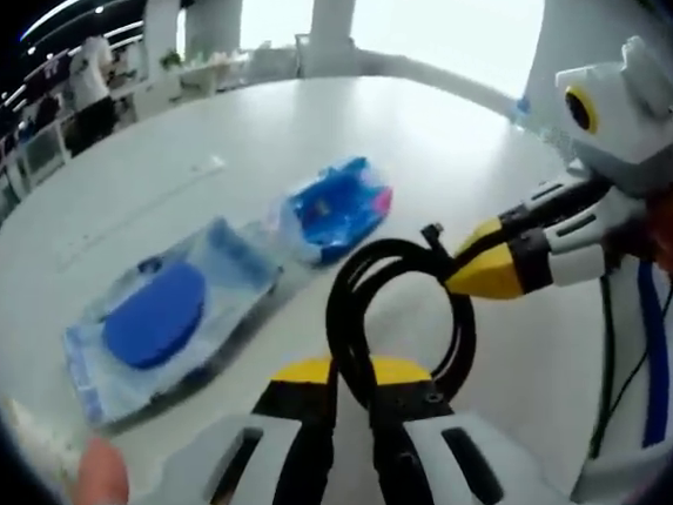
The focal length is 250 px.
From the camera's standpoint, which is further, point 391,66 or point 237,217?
point 391,66

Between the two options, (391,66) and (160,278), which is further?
(391,66)

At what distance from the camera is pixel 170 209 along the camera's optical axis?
252 mm

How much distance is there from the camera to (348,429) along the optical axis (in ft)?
0.418

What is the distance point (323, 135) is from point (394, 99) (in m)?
0.524

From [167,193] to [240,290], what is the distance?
0.216 meters

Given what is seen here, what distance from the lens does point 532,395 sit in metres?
0.134

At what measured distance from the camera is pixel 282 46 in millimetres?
1735

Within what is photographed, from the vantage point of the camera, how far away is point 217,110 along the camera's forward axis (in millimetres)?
535

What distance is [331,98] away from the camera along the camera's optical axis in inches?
25.84

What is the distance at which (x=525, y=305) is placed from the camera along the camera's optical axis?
19.9 cm

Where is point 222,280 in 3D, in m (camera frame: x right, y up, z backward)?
(-0.091, -0.022, -0.183)

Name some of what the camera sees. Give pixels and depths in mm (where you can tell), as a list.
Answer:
- coiled black cable [398, 316]
- blue wipes pack [337, 207]: 253 mm
- white table [457, 152]: 454 mm

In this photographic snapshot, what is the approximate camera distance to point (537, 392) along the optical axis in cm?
13.5

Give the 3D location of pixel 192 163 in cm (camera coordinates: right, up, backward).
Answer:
(-22.8, 13.8, -32.7)

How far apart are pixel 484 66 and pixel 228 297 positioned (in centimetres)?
221.1

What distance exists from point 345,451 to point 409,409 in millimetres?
90

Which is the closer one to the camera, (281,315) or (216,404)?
(216,404)
